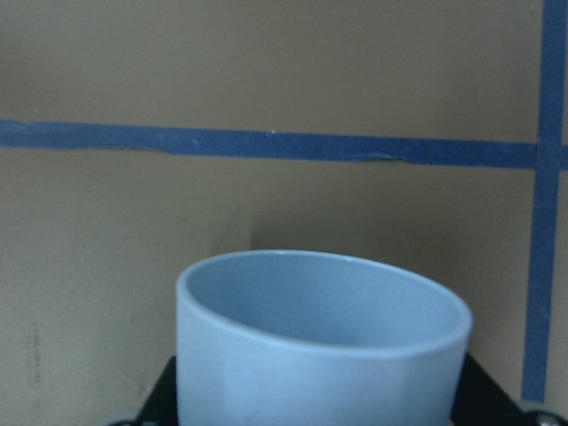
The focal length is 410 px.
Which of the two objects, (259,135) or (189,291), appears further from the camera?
(259,135)

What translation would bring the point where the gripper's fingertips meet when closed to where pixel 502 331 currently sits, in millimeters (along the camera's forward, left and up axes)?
(2, -74, 11)

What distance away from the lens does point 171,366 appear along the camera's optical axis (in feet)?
0.45

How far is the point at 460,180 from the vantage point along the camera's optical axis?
15.9 centimetres

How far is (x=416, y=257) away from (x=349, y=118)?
0.195 ft

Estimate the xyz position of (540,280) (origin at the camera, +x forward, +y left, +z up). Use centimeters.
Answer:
(16.2, -10.1, -2.6)

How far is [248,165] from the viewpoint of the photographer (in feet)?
0.51

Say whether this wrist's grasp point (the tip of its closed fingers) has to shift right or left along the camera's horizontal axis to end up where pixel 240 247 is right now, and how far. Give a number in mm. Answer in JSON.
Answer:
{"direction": "left", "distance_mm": 29}

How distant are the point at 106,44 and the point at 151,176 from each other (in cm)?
5.1

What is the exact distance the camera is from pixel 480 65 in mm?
158

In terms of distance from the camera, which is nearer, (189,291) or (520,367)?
(189,291)

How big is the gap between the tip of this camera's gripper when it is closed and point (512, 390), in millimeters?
80

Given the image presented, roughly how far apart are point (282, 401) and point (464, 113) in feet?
0.41

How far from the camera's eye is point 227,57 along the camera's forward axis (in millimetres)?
153

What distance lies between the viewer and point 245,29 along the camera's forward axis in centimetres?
15.3

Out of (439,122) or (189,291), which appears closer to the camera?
(189,291)

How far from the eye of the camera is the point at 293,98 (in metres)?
0.15

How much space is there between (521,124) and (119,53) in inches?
6.09

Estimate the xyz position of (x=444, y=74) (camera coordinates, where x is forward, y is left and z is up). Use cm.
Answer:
(15.7, -6.1, 5.3)

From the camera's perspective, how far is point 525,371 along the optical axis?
16.3 cm

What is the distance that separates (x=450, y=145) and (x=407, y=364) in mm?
92

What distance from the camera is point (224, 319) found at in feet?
0.35

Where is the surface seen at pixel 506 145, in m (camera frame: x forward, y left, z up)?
(0.159, -0.086, 0.027)

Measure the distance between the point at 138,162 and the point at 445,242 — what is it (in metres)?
0.12
